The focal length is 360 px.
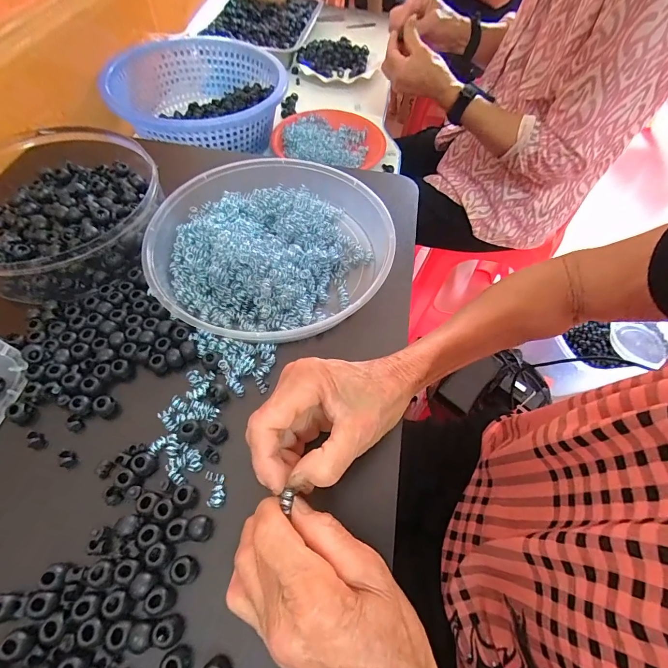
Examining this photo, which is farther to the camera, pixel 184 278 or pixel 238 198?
pixel 238 198

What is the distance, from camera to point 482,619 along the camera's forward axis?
1.040 ft

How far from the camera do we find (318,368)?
0.760ft

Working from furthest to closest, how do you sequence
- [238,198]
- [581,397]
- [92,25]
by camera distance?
[92,25] → [238,198] → [581,397]

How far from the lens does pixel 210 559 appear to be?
24.9 cm

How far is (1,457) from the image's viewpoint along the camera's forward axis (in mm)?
265

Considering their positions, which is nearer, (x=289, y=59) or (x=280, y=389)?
(x=280, y=389)

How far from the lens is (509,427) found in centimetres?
42.1

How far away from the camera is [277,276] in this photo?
1.075ft

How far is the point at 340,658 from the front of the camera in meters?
0.16

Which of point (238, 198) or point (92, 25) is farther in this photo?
point (92, 25)

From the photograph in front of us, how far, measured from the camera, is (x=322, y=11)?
96.1cm

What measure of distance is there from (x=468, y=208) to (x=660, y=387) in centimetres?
56.9

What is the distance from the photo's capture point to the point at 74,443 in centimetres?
27.9

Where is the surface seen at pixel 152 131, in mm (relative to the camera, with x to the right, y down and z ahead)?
(-263, -294, 525)

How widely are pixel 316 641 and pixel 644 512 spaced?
19.4 centimetres

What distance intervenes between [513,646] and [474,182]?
2.316 ft

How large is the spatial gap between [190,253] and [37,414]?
18.3cm

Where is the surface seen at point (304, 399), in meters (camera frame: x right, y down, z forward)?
(-0.018, 0.041, 0.223)

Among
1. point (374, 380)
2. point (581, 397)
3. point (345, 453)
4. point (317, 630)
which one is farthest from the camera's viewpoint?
point (581, 397)

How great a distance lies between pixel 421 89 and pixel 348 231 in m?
0.37

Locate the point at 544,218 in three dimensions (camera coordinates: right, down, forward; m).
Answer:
(0.398, -0.218, 0.686)

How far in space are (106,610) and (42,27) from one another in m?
0.99
